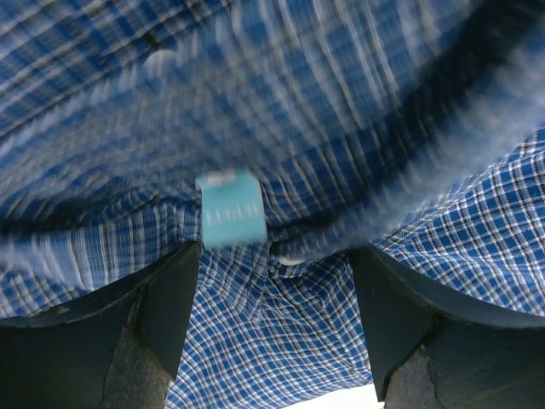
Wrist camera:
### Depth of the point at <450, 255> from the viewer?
14.8cm

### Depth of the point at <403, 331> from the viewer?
8.8cm

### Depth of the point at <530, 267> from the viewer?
14.3cm

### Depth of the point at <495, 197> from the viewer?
14.1cm

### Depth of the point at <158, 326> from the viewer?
9.8cm

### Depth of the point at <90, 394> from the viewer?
6.7cm

